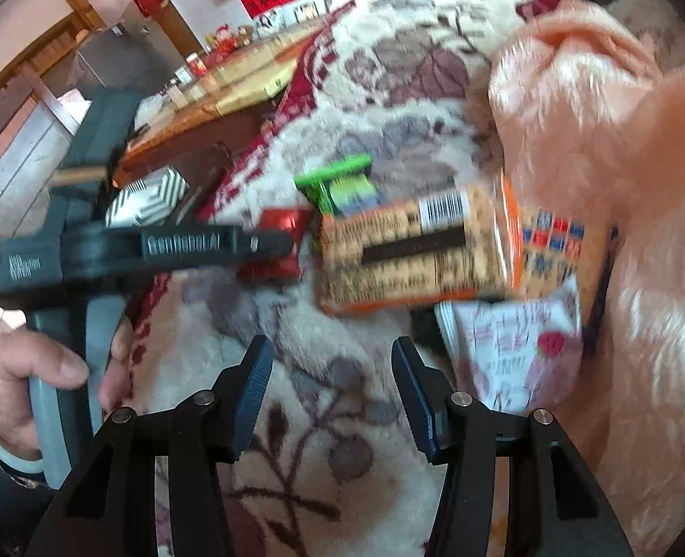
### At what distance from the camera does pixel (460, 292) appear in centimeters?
12.6 centimeters

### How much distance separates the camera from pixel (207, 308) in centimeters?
20.9 centimeters

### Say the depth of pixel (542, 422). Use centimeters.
6.3 centimeters

